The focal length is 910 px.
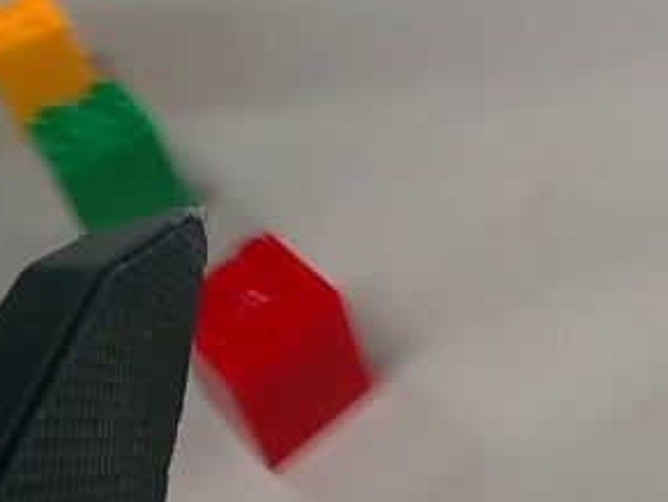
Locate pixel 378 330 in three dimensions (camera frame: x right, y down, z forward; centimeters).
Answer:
(1.1, 1.9, 22.3)

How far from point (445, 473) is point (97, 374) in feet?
0.426

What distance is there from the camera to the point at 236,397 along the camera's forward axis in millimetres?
187

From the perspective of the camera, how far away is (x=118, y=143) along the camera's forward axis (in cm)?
24.6

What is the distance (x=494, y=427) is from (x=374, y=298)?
0.049 meters

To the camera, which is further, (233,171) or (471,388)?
(233,171)

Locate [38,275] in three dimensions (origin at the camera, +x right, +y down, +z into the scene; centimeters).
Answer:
(-2.4, 0.2, 7.9)

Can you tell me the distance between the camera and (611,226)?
224mm

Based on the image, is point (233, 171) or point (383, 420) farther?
point (233, 171)

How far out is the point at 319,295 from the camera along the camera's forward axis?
0.190 meters

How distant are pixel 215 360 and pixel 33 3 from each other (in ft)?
0.454

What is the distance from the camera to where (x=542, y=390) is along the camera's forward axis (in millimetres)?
199

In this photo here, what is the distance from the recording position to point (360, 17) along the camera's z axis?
0.321 meters

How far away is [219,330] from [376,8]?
0.172 metres

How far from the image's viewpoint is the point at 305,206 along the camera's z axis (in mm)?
259

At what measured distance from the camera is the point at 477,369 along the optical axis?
208 mm

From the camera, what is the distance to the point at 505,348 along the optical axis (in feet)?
0.686

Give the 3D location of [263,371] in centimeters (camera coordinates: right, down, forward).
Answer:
(-1.3, 2.3, 18.6)

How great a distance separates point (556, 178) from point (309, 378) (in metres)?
0.091
